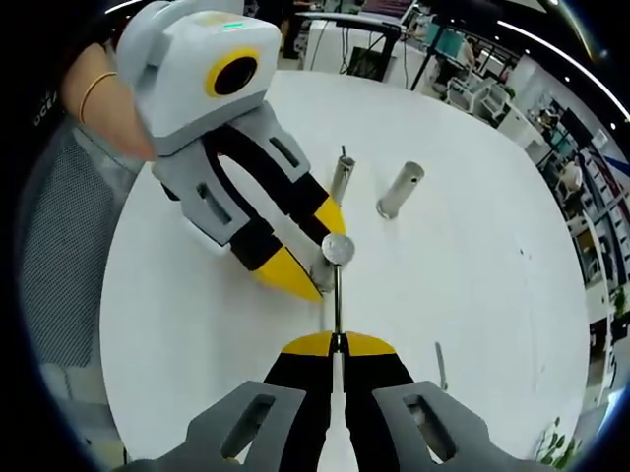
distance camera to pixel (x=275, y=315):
0.153 m
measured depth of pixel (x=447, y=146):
0.319 m
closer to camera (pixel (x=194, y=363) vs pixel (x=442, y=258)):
pixel (x=194, y=363)
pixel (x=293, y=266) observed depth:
0.114 m
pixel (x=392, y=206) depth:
0.197 m
